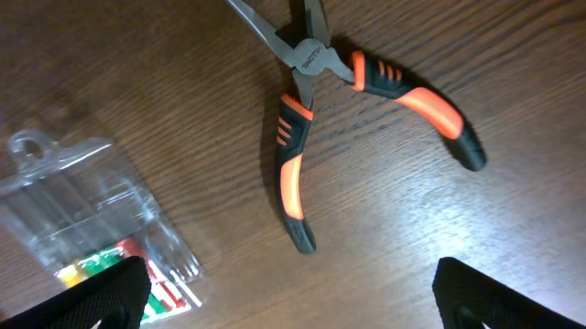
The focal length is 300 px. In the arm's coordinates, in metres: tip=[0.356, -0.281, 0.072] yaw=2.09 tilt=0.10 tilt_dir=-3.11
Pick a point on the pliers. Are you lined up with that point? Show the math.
Pliers: pixel (375, 78)
Going straight down, the gripper lands at: (285, 190)
Error right in the image ≈ 0.041 m
Error up in the image ≈ 0.056 m
Image right, in the arm's axes = (cos(yaw), sin(yaw)) = (cos(2.09), sin(2.09)) = (-0.496, 0.868)
Image up, in the arm's axes = (-sin(yaw), cos(yaw)) = (-0.868, -0.496)
Move = error right × image right + error up × image up = 0.041 × (-0.496, 0.868) + 0.056 × (-0.868, -0.496) = (-0.069, 0.008) m
Goal = tip + move = (0.356, -0.281) + (-0.069, 0.008) = (0.287, -0.273) m
Length of the move = √((-0.069)² + 0.008²) = 0.069 m
Lined up (within 0.02 m)? 0.069 ≥ 0.02, so no
